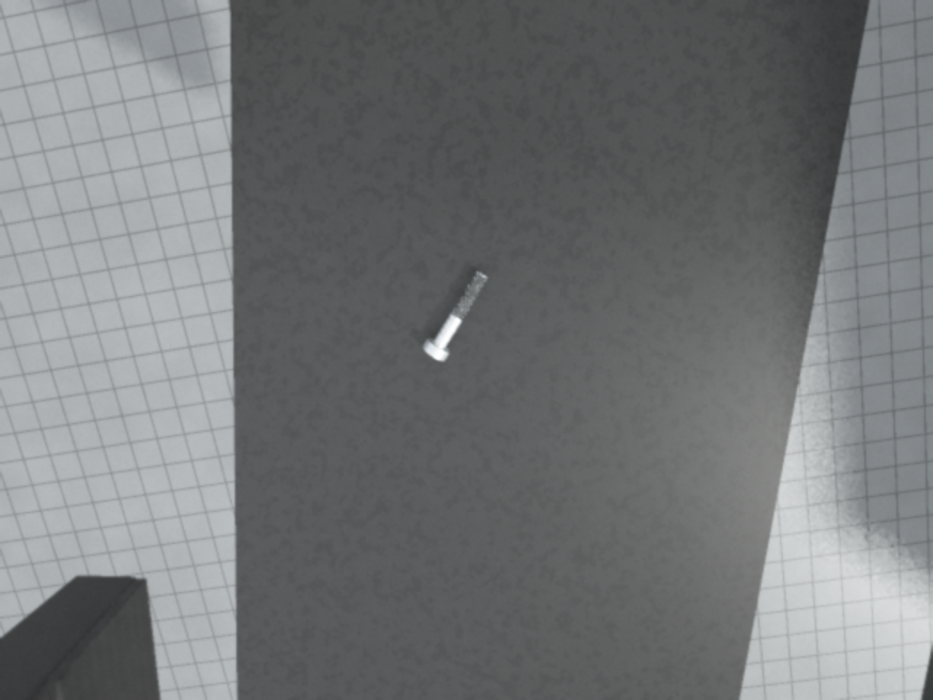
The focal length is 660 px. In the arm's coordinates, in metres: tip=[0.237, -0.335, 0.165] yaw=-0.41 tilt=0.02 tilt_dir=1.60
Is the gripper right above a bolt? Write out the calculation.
Bolt: pixel (454, 320)
Where the gripper would land: (503, 344)
Error right in the image ≈ -0.022 m
Error up in the image ≈ 0.012 m
Image right, in the arm's axes = (cos(yaw), sin(yaw)) = (cos(-0.41), sin(-0.41)) = (0.917, -0.399)
Image up, in the arm's axes = (-sin(yaw), cos(yaw)) = (0.399, 0.917)
Move = error right × image right + error up × image up = -0.022 × (0.917, -0.399) + 0.012 × (0.399, 0.917) = (-0.015, 0.020) m
Goal = tip + move = (0.237, -0.335) + (-0.015, 0.020) = (0.222, -0.315) m
Distance to move = √((-0.015)² + 0.020²) = 0.025 m
Lined up (within 0.02 m)? 0.025 ≥ 0.02, so no
